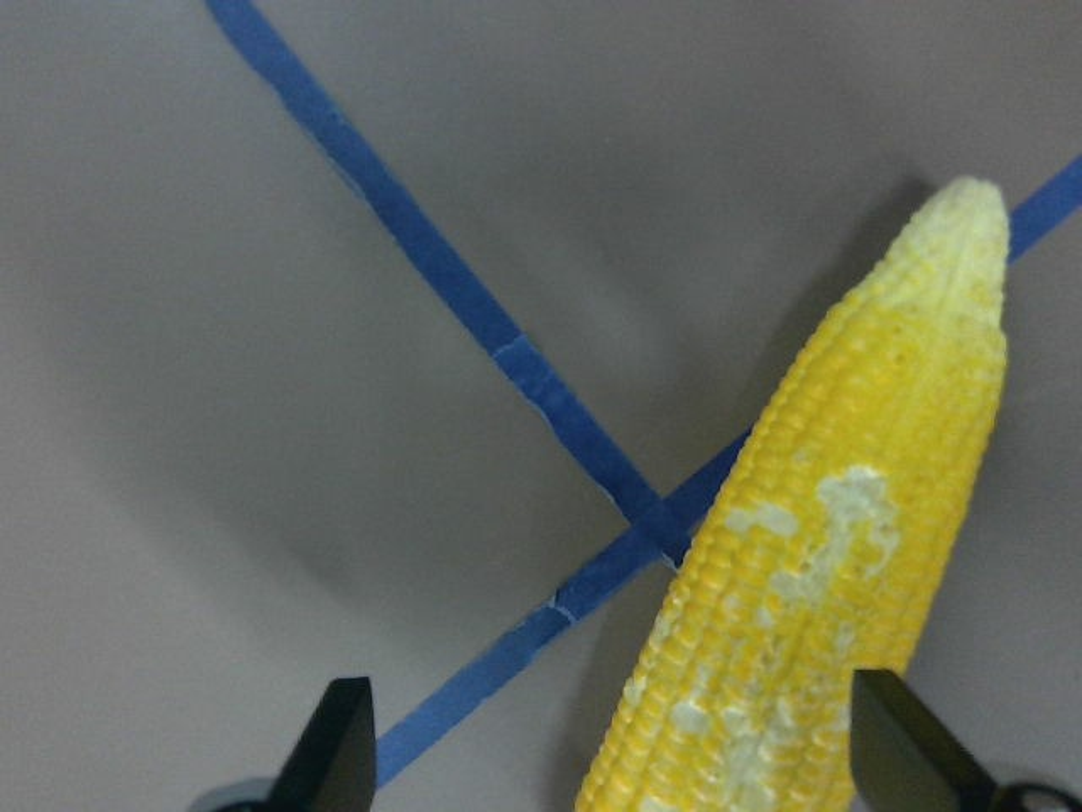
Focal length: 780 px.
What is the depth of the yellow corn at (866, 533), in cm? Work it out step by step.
Actual size ~ 4.7 cm
Endpoints: (730, 474), (943, 566)
Apparent size = sqrt((943 - 730)**2 + (566 - 474)**2) = 232 px
Distance = focal length * actual size / apparent size = 780 * 4.7 / 232 = 15.8 cm
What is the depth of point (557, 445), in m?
0.192
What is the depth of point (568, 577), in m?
0.194
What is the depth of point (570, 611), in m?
0.195
